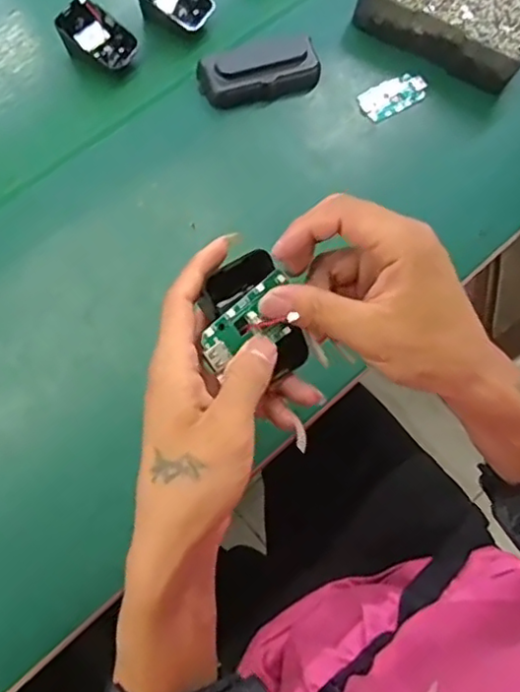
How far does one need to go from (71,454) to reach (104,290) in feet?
0.427

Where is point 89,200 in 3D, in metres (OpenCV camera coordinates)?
(-0.143, -0.122, 0.499)

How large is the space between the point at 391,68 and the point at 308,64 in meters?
0.089

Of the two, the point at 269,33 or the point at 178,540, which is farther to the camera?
the point at 269,33

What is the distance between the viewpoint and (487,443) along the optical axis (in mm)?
360

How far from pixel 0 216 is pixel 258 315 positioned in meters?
0.287

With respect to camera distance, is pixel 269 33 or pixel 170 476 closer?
pixel 170 476

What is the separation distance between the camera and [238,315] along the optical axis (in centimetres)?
31.9

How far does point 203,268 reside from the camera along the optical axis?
320mm

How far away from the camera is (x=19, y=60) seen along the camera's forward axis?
1.802 feet

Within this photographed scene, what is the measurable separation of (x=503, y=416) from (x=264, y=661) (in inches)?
13.94

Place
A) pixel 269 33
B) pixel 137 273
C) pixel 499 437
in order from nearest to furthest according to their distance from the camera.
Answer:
pixel 499 437 < pixel 137 273 < pixel 269 33

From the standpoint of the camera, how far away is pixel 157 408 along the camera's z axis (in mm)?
298

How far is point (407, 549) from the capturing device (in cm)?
68.9

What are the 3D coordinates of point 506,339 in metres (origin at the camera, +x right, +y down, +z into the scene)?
(0.458, -0.015, 1.174)

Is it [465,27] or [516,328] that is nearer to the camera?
[465,27]

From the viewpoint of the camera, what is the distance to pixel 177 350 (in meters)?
0.303

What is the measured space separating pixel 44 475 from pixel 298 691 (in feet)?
0.878

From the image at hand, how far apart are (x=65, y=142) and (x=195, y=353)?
0.308 meters

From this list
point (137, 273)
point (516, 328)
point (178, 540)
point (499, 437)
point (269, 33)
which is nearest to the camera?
point (178, 540)

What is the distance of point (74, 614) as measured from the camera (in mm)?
433

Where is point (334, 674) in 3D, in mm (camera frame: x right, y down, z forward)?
(57, 258, 499)

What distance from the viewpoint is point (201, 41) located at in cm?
58.5
